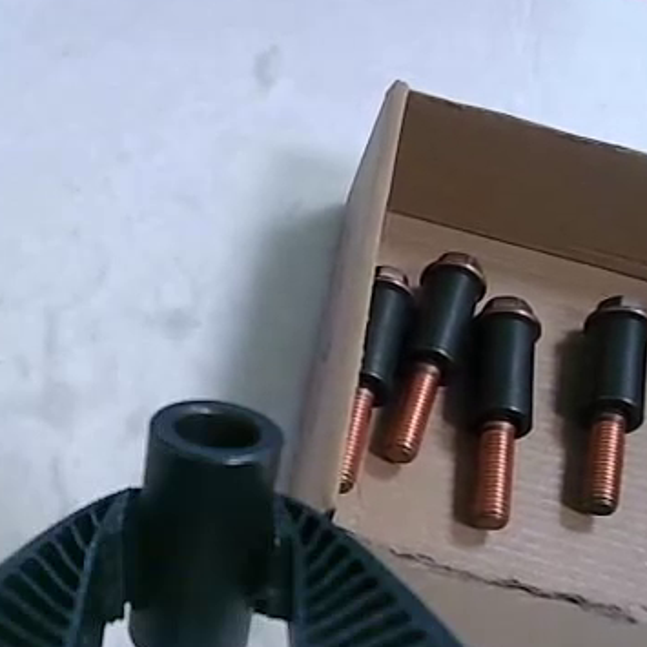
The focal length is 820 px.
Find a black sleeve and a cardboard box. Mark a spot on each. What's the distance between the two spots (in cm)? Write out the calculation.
Black sleeve: pixel (208, 518), depth: about 11.8 cm
Cardboard box: pixel (573, 633), depth: about 18.3 cm
Difference across the image: about 8.7 cm
Depth difference = 18.3 - 11.8 = 6.5 cm
Distance = sqrt(difference across the image^2 + depth difference^2) = sqrt(8.7^2 + 6.5^2) = 10.9 cm
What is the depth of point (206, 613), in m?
0.125
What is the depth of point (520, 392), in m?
0.231
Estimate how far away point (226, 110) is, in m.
0.307
